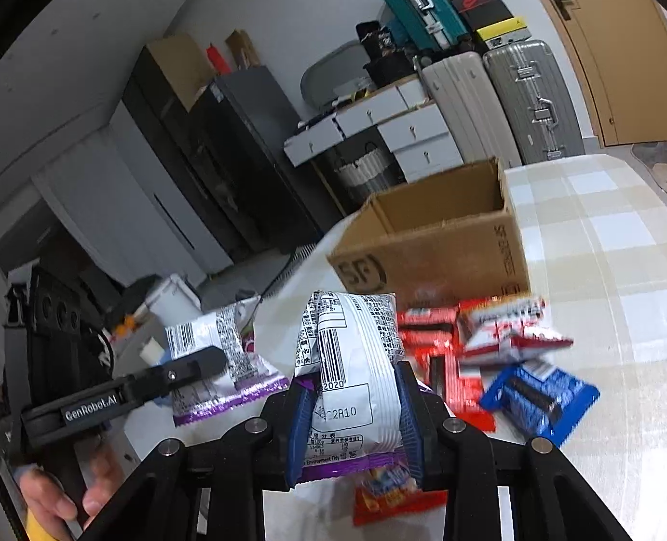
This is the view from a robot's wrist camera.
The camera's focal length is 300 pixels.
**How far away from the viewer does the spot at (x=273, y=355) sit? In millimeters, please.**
459 millimeters

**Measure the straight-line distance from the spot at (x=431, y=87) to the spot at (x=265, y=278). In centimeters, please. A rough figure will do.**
196 centimeters

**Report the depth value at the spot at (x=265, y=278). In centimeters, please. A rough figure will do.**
255 centimeters

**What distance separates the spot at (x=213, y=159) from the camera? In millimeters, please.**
2501 millimeters

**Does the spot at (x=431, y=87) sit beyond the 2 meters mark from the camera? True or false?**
false

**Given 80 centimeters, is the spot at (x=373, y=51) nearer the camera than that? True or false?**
false

